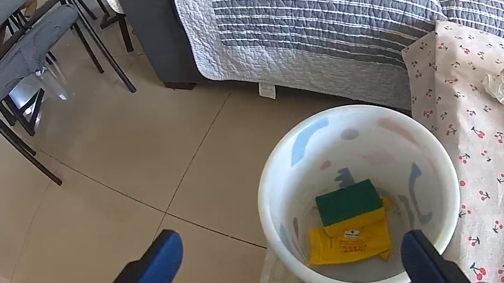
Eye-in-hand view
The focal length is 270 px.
Would turning the camera right swing it toward or away from the yellow packet @ (369, 241)?
(A) toward (B) away from
A
Which direction, right or left, would a camera pan that heads away from the yellow packet @ (369, 241)?
(A) right (B) left
B
